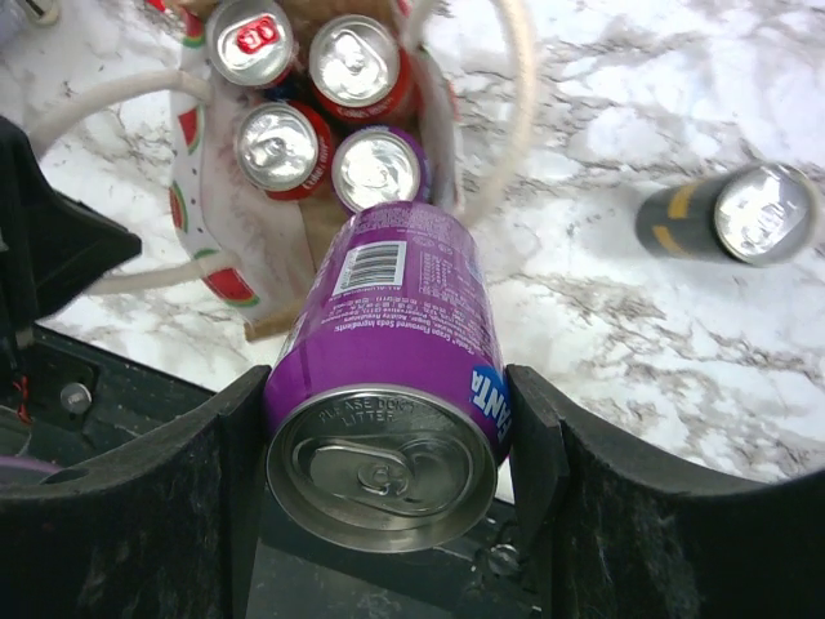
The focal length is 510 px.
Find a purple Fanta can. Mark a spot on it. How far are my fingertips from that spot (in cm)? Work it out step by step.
Where the fingertips would meet: pixel (391, 374), depth ≈ 14.9 cm
Purple Fanta can: pixel (388, 400), depth ≈ 10.8 cm
Ahead = object depth - fingertip depth = 10.8 - 14.9 = -4.1 cm
Right of the fingertips ≈ 0.1 cm
Down from the fingertips ≈ 0.0 cm
Total distance = √(ahead² + right² + down²) = √((-4.1)² + 0.1² + 0.0²) = 4.1 cm
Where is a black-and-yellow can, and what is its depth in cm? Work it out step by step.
Pixel: (752, 216)
Opposite edges: (727, 174), (727, 261)
Span in the image = 261 - 174 = 87 px
Real span ≈ 4.9 cm
Depth = focal length × real span / span in the image = 510 × 4.9 / 87 = 28.7 cm
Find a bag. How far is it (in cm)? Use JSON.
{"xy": [255, 248], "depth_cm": 34.5}
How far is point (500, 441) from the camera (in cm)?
11.9
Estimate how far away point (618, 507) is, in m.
0.07
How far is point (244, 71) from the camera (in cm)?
29.6
